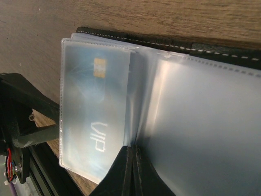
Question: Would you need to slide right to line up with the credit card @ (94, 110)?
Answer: No.

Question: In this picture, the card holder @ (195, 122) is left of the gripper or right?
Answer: The card holder @ (195, 122)? right.

